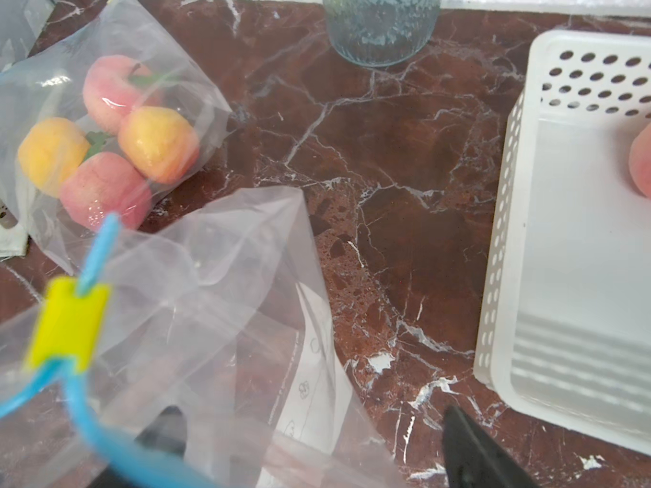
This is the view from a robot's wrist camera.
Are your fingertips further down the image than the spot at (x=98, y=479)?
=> no
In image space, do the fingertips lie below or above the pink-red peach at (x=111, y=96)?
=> below
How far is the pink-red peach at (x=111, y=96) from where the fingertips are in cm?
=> 34.9
